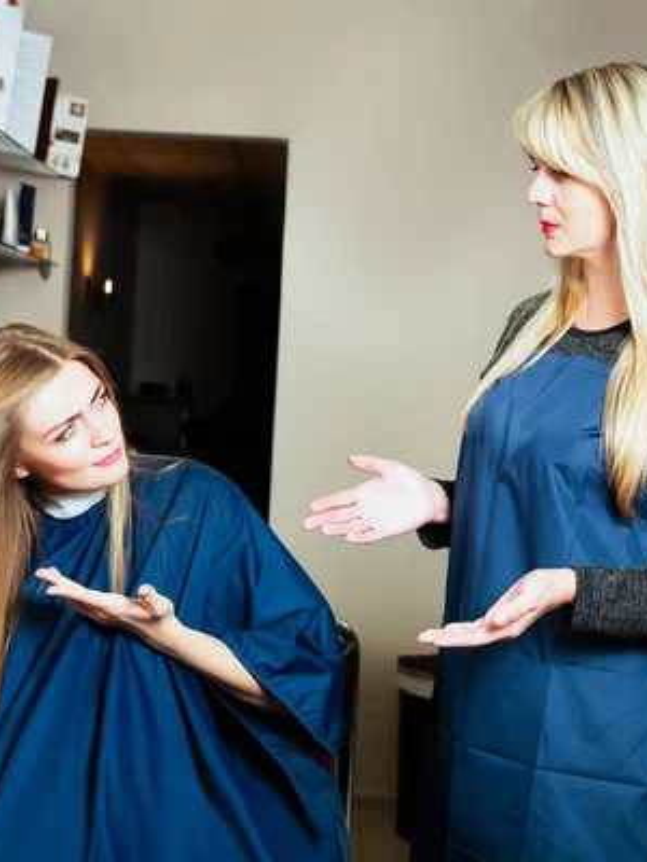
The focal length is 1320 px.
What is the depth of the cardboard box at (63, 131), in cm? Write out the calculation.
Edge pixels: (74, 96), (60, 175)
Physical size ~ 23.9 cm
Size in the image = sqrt((74 - 60)**2 + (175 - 96)**2) = 80 px
Depth = focal length * physical size / size in the image = 1320 * 23.9 / 80 = 394.3 cm
